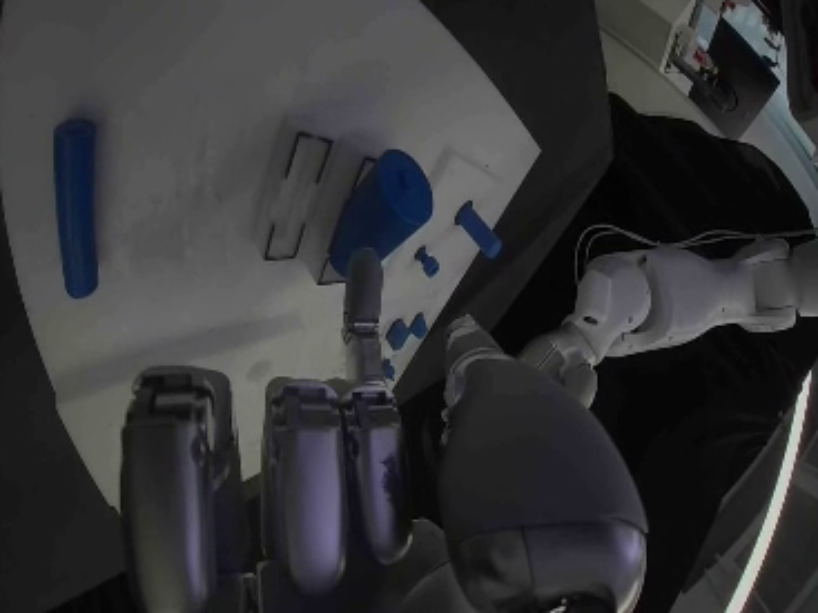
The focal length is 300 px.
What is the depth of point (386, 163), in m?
0.127
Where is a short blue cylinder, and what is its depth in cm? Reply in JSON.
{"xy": [393, 199], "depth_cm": 12.6}
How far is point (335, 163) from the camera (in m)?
0.130
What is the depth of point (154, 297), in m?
0.111
